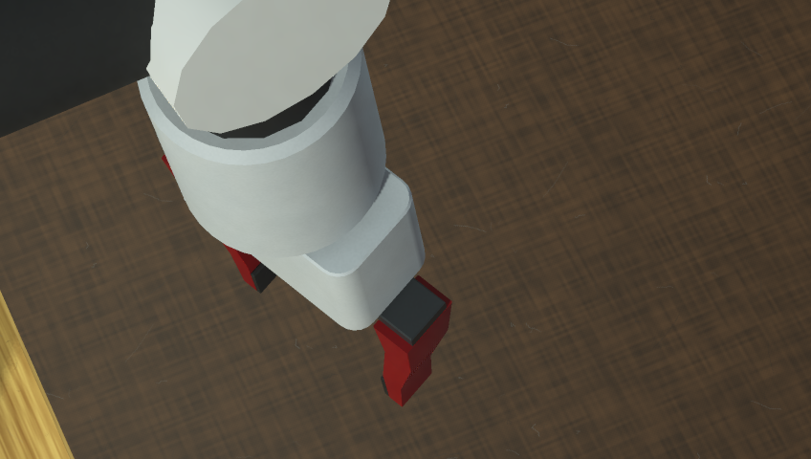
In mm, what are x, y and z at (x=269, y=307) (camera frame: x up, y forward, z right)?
(-58, 2337, -102)

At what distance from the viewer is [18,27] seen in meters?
0.722

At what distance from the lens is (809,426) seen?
229.8 centimetres

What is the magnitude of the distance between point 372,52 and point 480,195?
15.2 centimetres

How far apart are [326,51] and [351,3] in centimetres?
1.7

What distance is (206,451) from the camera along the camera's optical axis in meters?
2.281

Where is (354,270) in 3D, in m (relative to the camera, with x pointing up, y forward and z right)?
(-0.012, 0.894, -0.015)

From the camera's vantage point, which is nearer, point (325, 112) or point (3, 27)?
point (3, 27)

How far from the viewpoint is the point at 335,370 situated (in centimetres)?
231.3

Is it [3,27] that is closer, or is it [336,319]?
[3,27]

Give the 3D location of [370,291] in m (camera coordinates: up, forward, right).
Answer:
(-0.018, 0.919, -0.010)

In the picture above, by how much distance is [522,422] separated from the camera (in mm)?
2296

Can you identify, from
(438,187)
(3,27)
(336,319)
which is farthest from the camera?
(438,187)

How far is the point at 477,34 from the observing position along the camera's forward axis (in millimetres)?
2453

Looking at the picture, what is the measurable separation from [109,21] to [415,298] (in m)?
0.233

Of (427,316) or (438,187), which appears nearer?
(427,316)

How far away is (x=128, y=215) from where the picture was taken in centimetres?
237.2

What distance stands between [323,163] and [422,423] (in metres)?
1.462

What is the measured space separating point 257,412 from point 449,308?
1.355m

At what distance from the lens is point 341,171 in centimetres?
85.6

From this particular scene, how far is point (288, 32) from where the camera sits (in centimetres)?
75.0

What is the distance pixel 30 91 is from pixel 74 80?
0.012 metres

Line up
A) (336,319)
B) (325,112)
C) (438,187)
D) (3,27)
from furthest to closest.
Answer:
(438,187) → (336,319) → (325,112) → (3,27)
